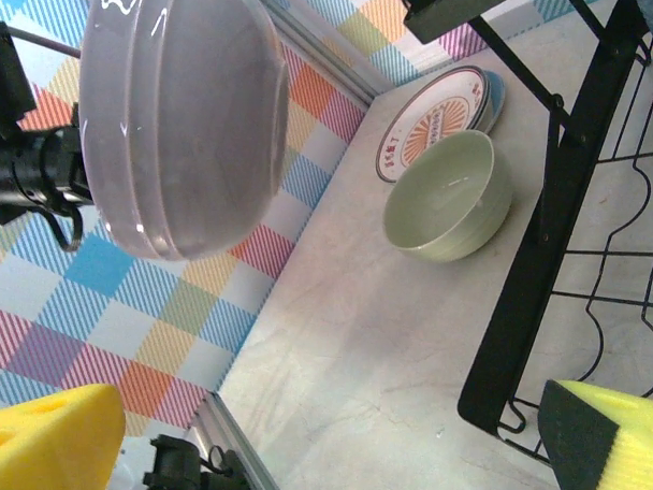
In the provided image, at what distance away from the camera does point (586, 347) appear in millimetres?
321

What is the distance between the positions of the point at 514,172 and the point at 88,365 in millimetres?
753

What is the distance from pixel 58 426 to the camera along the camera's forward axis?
0.239 ft

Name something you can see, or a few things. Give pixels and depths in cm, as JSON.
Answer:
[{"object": "pale green bowl", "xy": [449, 196], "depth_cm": 51.3}, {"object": "blue-and-white striped plate", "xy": [492, 94], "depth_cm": 55.8}]

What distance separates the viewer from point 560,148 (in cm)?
34.3

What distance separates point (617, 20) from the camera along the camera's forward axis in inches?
14.85

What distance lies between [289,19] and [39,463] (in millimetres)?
929

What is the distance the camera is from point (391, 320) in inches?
20.38

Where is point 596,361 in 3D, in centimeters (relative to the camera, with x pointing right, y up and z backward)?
(19.7, -8.5, -30.6)

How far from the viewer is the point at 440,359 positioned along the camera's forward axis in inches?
16.82

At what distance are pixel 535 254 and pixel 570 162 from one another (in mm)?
86

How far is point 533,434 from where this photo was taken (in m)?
0.321

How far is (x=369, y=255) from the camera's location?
0.630 m

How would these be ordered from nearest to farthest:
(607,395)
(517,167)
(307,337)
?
(607,395) → (517,167) → (307,337)

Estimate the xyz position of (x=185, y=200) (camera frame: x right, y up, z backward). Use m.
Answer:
(-0.062, 0.020, -0.185)

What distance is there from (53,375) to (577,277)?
799 millimetres

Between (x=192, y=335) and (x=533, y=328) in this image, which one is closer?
(x=533, y=328)

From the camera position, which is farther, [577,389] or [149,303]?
[149,303]
